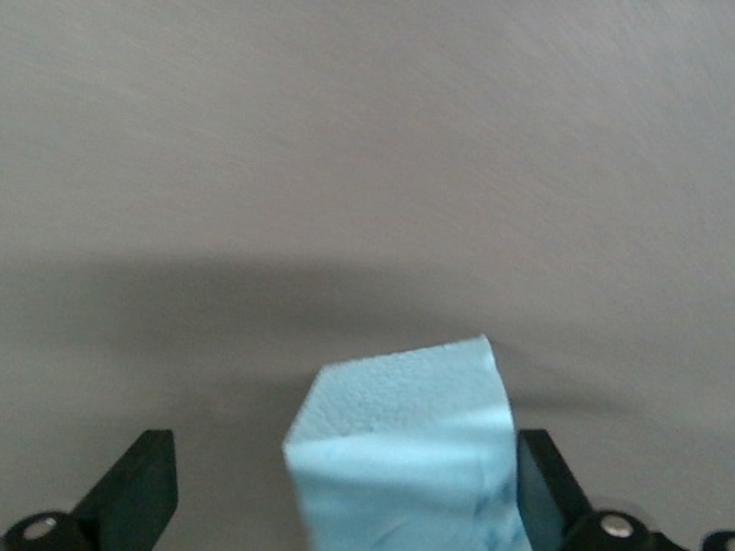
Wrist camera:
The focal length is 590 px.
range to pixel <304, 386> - 20.9 cm.
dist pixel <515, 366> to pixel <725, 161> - 9.5 cm.
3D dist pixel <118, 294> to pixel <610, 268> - 17.1 cm.
